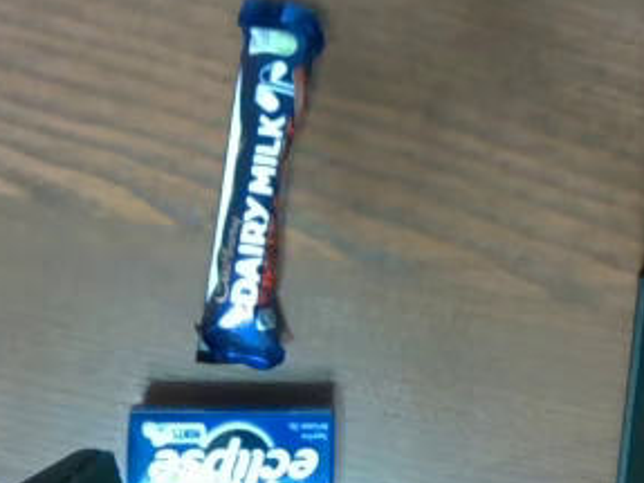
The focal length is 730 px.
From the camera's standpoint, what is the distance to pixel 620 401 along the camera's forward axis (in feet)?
0.992

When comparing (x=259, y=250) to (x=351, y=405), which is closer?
(x=259, y=250)

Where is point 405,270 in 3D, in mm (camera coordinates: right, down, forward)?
(36, 12, 308)

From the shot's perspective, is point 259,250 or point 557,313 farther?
point 557,313

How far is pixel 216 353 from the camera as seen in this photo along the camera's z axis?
287 mm

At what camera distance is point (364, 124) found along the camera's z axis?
314 millimetres

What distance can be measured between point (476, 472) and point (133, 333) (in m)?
0.153

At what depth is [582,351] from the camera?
11.98 inches

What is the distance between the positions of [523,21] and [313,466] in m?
0.210

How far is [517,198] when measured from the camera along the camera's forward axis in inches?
12.23

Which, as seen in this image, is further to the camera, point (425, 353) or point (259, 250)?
point (425, 353)

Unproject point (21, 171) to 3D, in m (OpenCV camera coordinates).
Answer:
(-0.122, -0.028, 0.313)

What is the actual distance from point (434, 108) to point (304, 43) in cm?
6.4

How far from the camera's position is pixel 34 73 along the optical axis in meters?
0.317

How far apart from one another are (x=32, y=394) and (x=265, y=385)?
9.2cm

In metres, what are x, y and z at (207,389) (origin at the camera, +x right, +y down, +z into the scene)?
(-0.045, 0.060, 0.304)

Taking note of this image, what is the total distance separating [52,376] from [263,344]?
8.8cm

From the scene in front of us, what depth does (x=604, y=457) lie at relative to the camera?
0.300m

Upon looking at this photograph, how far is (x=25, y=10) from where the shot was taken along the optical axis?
319 mm

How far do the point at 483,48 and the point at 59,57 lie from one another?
0.181 m

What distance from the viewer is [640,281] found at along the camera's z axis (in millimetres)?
305
